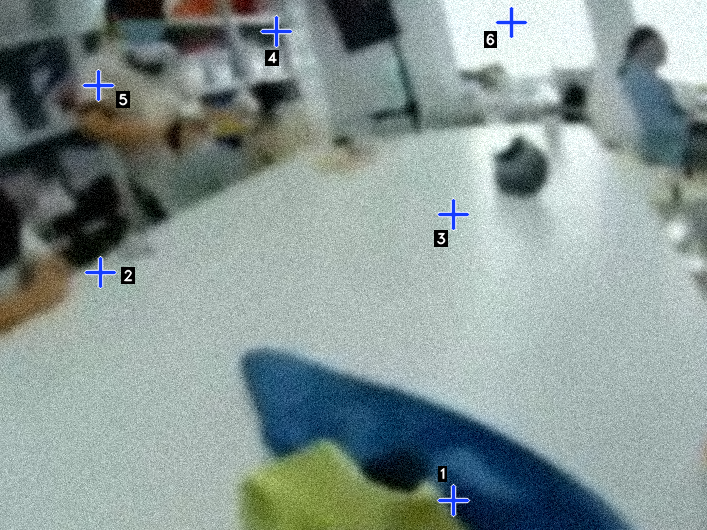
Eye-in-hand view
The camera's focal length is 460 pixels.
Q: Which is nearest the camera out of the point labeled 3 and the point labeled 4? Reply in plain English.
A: That would be the point labeled 3.
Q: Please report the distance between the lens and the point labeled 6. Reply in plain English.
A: It's 14.7 ft away.
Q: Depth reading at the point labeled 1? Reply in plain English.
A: Roughly 0.8 ft from the viewpoint.
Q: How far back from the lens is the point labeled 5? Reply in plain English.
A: Roughly 4.5 ft from the viewpoint.
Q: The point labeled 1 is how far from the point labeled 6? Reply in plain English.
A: I get 17.9 ft.
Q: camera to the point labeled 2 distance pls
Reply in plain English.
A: Approximately 3.2 ft.
